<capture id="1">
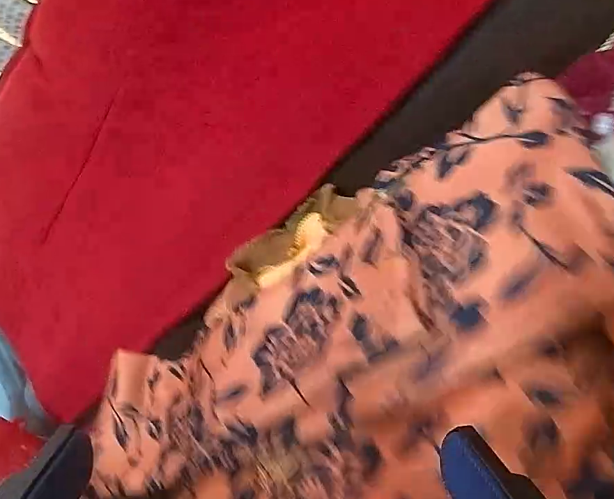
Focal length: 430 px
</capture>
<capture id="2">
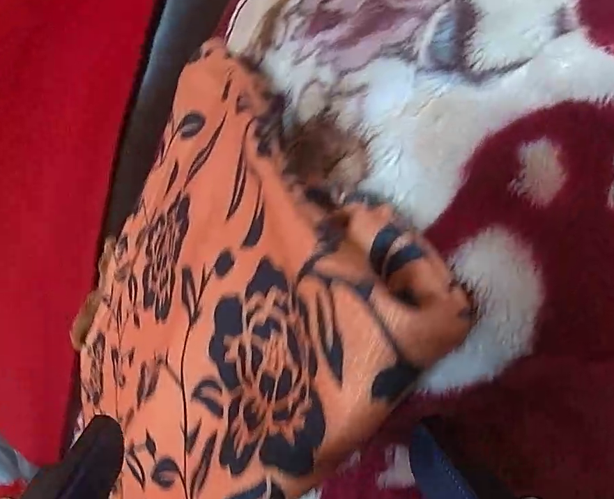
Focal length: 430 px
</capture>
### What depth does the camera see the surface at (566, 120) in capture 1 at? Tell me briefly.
Somewhere near 196 mm.

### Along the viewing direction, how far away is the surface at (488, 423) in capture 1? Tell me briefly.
Maybe 153 mm.

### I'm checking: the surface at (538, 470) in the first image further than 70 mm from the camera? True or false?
true

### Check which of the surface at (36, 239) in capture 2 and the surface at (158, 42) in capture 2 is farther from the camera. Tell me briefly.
The surface at (36, 239) in capture 2.

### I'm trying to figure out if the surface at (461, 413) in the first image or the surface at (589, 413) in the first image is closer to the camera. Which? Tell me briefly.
The closer one is the surface at (589, 413) in the first image.

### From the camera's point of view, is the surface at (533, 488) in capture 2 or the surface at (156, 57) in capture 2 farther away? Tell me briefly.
The surface at (156, 57) in capture 2 is more distant.

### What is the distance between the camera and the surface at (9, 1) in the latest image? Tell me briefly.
Around 439 mm.

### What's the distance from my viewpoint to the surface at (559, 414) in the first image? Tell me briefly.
Roughly 133 mm.

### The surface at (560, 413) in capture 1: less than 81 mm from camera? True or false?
false

